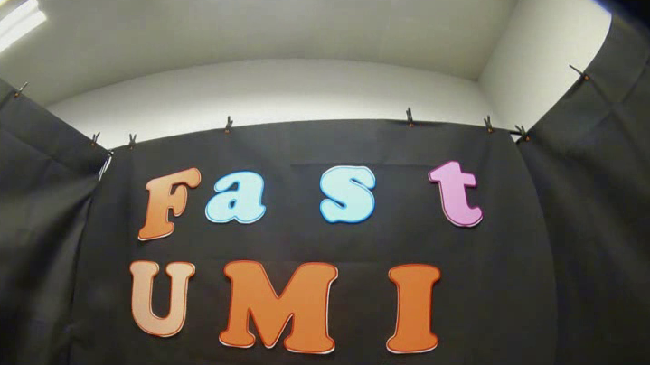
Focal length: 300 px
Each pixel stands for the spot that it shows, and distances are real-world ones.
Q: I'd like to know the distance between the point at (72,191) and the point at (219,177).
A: 74 cm
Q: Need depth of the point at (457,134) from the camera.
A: 124 cm
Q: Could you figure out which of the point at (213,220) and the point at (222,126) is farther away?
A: The point at (222,126)
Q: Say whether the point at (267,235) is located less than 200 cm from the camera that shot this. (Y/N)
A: Y
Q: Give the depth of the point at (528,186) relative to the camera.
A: 103 cm
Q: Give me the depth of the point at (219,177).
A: 114 cm
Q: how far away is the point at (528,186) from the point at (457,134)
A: 40 cm
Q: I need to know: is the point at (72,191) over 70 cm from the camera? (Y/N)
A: Y
